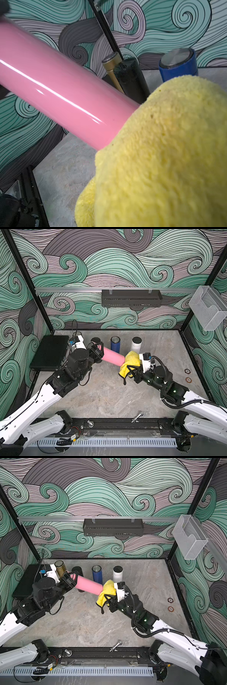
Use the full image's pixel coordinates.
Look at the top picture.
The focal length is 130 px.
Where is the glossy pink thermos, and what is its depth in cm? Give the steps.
Position in the image: (48, 85)
Edge pixels: (32, 105), (65, 56)
Size in the image = sqrt((65 - 32)^2 + (105 - 56)^2) = 59 px
Real size ≈ 5.4 cm
Depth = focal length * real size / size in the image = 130 * 5.4 / 59 = 11.9 cm
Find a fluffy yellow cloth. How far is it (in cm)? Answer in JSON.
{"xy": [198, 156], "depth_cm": 4.8}
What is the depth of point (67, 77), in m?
0.11
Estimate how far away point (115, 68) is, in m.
0.32
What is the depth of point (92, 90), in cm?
11.3
